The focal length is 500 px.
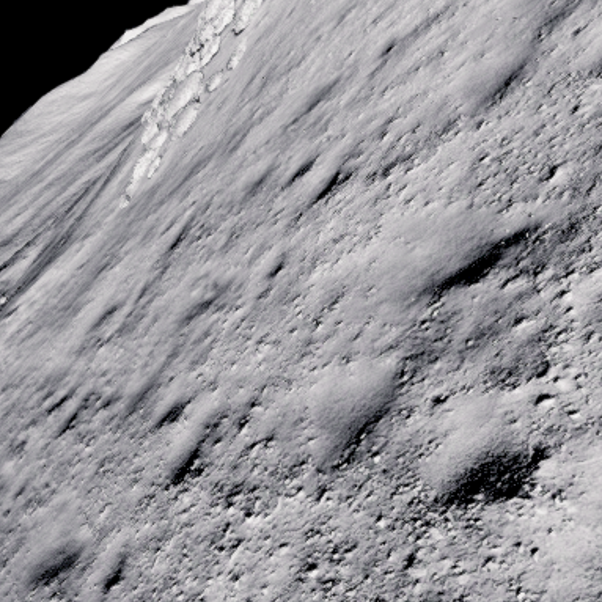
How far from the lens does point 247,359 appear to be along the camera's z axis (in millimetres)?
5863

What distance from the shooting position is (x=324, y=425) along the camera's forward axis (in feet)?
14.5

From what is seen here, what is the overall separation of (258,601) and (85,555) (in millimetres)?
2951

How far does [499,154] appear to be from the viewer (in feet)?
17.5

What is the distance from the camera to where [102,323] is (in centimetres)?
1034

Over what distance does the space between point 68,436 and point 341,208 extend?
5.76m

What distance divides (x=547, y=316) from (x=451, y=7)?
19.3 feet

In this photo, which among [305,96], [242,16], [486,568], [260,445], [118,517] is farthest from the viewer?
[242,16]

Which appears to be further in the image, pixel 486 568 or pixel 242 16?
pixel 242 16

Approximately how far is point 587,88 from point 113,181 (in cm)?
1873

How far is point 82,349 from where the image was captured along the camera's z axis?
10.2 meters

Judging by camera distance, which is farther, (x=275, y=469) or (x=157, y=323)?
(x=157, y=323)

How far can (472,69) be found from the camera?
6602 millimetres

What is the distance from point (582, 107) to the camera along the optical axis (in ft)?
16.5

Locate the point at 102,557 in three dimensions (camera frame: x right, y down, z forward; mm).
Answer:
(-2255, 2922, 5153)

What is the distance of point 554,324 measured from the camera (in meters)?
3.73

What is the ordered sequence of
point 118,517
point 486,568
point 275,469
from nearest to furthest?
point 486,568 → point 275,469 → point 118,517

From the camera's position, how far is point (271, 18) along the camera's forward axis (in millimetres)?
14248

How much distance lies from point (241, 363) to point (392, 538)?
9.87 feet

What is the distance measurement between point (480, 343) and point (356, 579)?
1.96 metres

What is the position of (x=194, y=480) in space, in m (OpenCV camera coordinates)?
(-1.14, 1.91, 5.04)

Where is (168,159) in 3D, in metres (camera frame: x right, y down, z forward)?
(-3.97, -4.07, 15.13)

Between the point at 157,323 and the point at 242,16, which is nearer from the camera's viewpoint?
the point at 157,323
